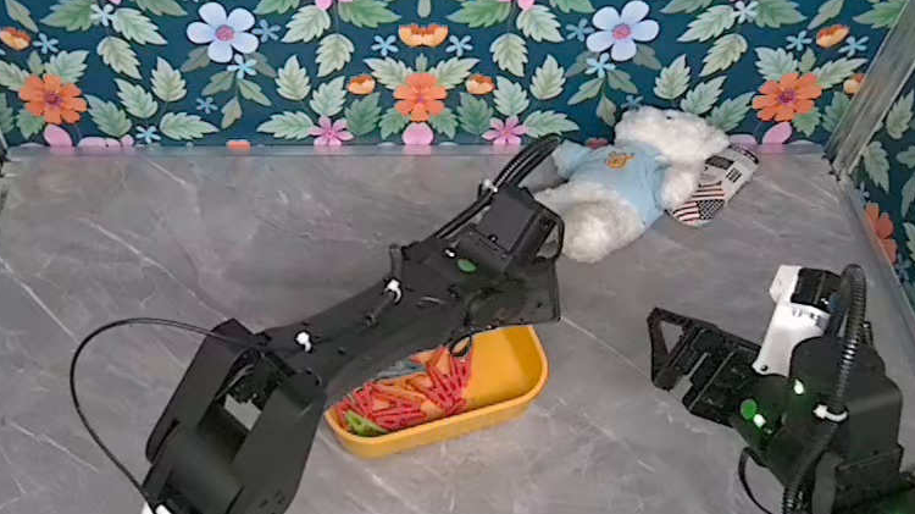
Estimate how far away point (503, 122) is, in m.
1.230
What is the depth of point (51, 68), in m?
1.161
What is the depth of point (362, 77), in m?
1.177
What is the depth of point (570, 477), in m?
0.932
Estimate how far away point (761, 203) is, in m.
1.173
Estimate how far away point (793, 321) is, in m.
0.691
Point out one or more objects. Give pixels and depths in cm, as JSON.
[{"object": "patterned pouch near bear", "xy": [724, 172], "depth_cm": 115.9}]
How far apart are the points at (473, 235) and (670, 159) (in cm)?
42.8
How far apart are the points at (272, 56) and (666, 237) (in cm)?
55.2
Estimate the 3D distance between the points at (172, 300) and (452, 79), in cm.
45.8
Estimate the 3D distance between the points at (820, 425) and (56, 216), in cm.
92.9
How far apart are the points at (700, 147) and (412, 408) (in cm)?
49.0
